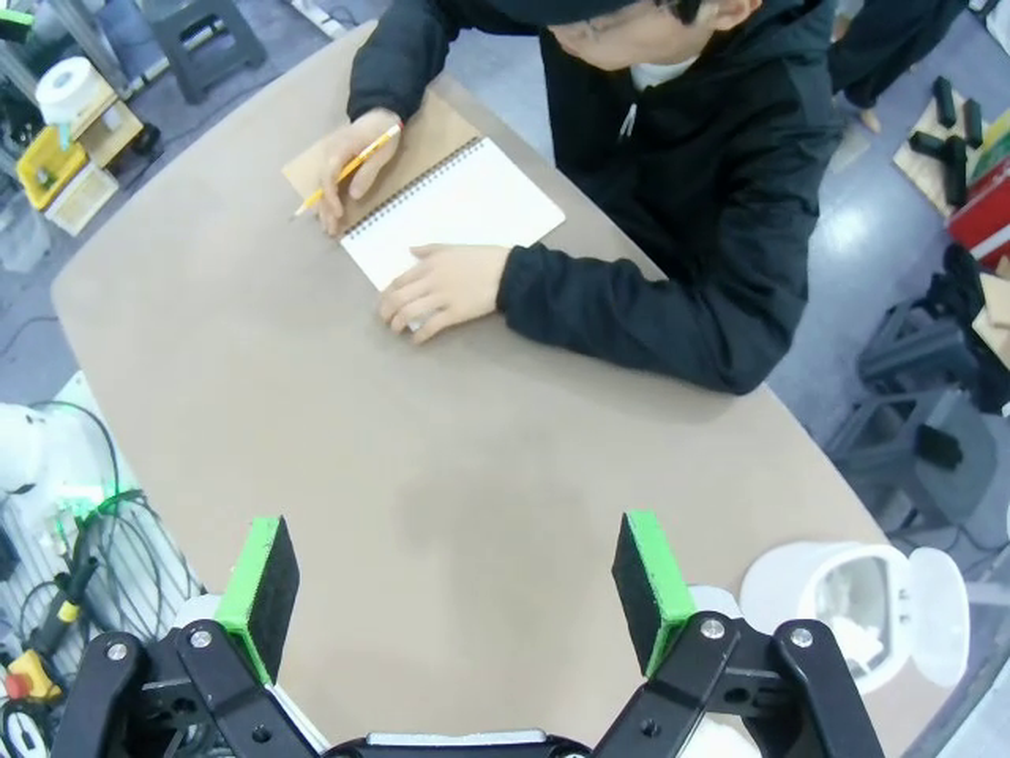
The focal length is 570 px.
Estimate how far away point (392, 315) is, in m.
0.554
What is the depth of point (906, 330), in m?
1.397
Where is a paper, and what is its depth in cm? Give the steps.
Position in the image: (475, 201)
Edges: (372, 282), (526, 177)
Size in pixels = √((526 − 372)² + (282 − 177)²) = 186 px
Real size ≈ 20.9 cm
Distance from the camera = focal length × real size / size in pixels = 570 × 20.9 / 186 = 64.0 cm
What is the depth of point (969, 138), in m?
1.576
